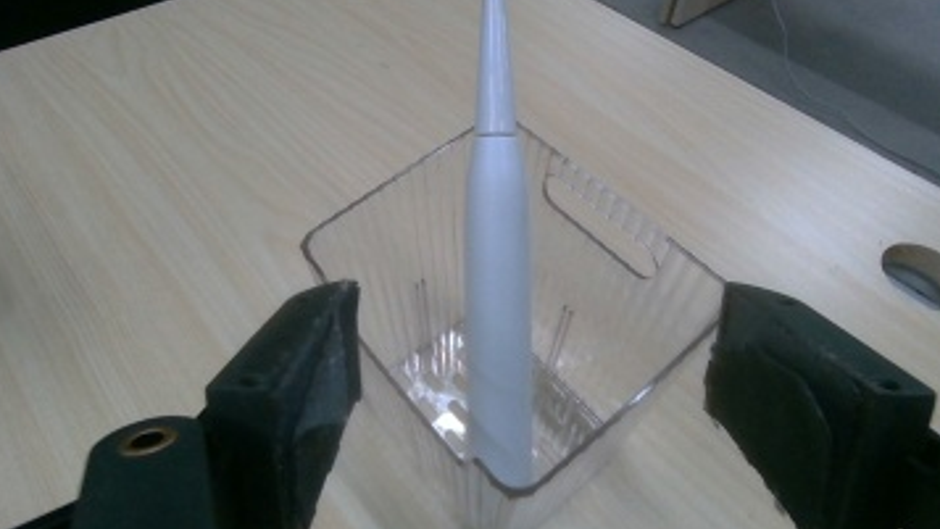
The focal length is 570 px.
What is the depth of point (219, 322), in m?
0.291
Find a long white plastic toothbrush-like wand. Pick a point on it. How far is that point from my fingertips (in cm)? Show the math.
Where the fingertips would meet: pixel (528, 312), depth ≈ 11.2 cm
Long white plastic toothbrush-like wand: pixel (498, 222), depth ≈ 19.9 cm
Ahead = object depth − fingertip depth = 19.9 − 11.2 = 8.7 cm
Right of the fingertips ≈ -0.3 cm
Down from the fingertips ≈ -2.6 cm
Distance = √(ahead² + right² + down²) = √(8.7² + (-0.3)² + (-2.6)²) = 9.1 cm
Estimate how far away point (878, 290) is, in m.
0.322
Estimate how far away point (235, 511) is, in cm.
6.8
